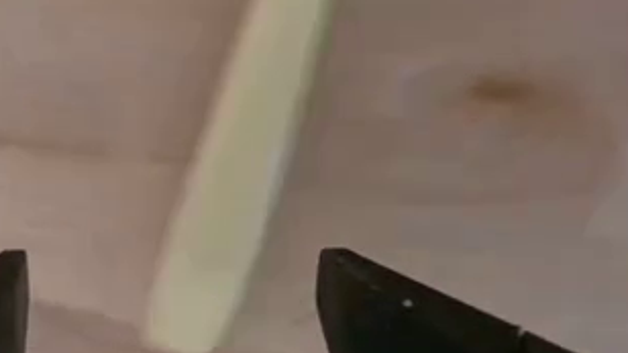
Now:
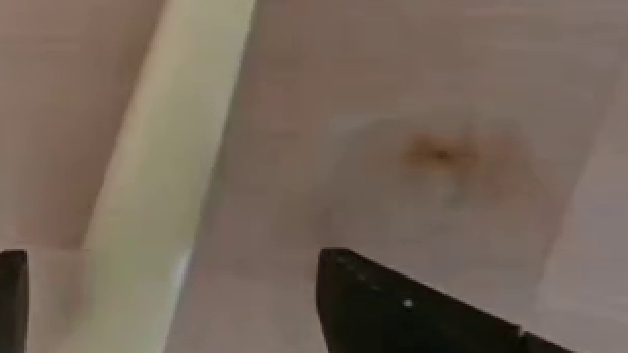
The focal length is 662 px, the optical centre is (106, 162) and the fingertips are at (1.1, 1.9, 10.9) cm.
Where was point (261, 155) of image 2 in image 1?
[348, 92]
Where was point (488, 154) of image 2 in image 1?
[544, 88]
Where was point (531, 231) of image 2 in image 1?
[585, 159]
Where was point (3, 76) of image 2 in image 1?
[140, 26]
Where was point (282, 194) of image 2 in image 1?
[364, 126]
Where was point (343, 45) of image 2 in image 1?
out of view
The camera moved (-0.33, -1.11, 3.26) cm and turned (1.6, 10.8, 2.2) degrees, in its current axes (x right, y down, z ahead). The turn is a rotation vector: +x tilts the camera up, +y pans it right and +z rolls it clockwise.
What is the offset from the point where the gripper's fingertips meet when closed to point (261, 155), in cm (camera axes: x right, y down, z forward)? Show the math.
Match in image 1: (348, 92)
Lens distortion: small
With the camera's turn undone = (348, 92) rotated by (-1.6, -10.8, -2.2) degrees = (211, 107)
Disparity in x = 211 − 261 = -50 px
Pixels from centre = 211 − 106 = 105 px
Depth = (focal length × move right − pixels from centre × move ahead) ÷ disparity = (662 × (-0.33) − 105 × 3.26) ÷ (-50) = (-218.46 − 342.3) ÷ (-50) = -560.76 ÷ (-50) = 11.2 cm
Right of the camera = (x − centre x) × depth ÷ focal length = (261 − 106) × 11.2 ÷ 662 = 2.6 cm
Down from the camera = (y − centre y) × depth ÷ focal length = (155 − 162) × 11.2 ÷ 662 = -0.1 cm
Offset = (right, down, depth) − fingertips = (2.6, -0.1, 11.2) − (1.1, 1.9, 10.9) = (1.5, -2.0, 0.3) cm
Between the fingers? maybe
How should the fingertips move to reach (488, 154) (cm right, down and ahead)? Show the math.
Match in image 1: (544, 88)
Lens distortion: small
With the camera's turn undone = (544, 88) rotated by (-1.6, -10.8, -2.2) degrees = (379, 100)
Disparity in x = 379 − 488 = -109 px
Pixels from centre = 379 − 106 = 273 px
Depth = (focal length × move right − pixels from centre × move ahead) ÷ disparity = (662 × (-0.33) − 273 × 3.26) ÷ (-109) = (-218.46 − 889.98) ÷ (-109) = -1108.44 ÷ (-109) = 10.2 cm
Right of the camera = (x − centre x) × depth ÷ focal length = (488 − 106) × 10.2 ÷ 662 = 5.9 cm
Down from the camera = (y − centre y) × depth ÷ focal length = (154 − 162) × 10.2 ÷ 662 = -0.1 cm
Offset = (right, down, depth) − fingertips = (5.9, -0.1, 10.2) − (1.1, 1.9, 10.9) = (4.8, -2.0, -0.7) cm
Between the fingers? no
